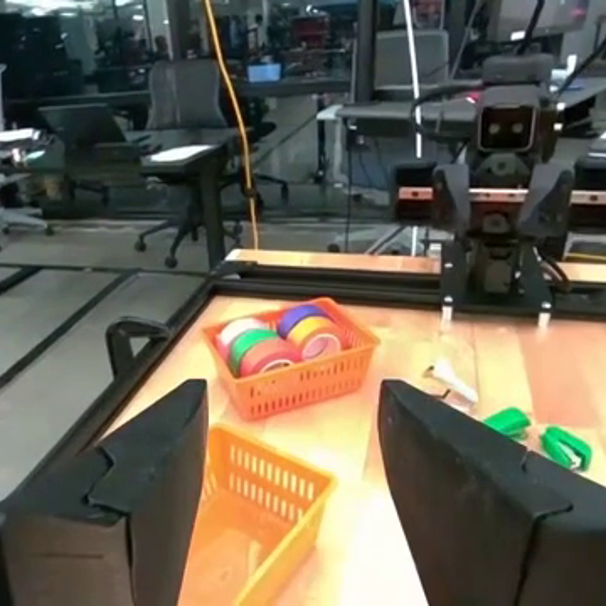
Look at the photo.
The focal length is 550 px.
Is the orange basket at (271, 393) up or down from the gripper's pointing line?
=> down
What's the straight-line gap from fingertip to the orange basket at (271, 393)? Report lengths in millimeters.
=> 402 millimetres
